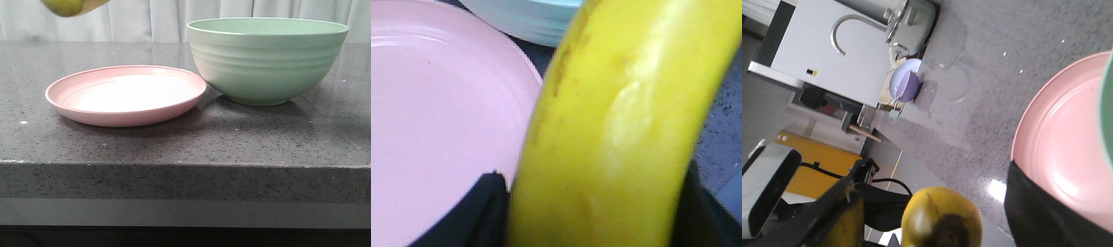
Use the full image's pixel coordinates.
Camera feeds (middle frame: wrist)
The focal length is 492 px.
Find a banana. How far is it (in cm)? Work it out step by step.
Position in the image: (649, 118)
Edges: (545, 84), (696, 137)
Size in the image = sqrt((696 - 545)^2 + (137 - 84)^2) = 160 px
Physical size: about 3.5 cm
Depth = focal length * physical size / size in the image = 492 * 3.5 / 160 = 10.8 cm
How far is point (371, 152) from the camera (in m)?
0.277
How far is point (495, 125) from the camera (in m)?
0.289
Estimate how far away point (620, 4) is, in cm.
10.4
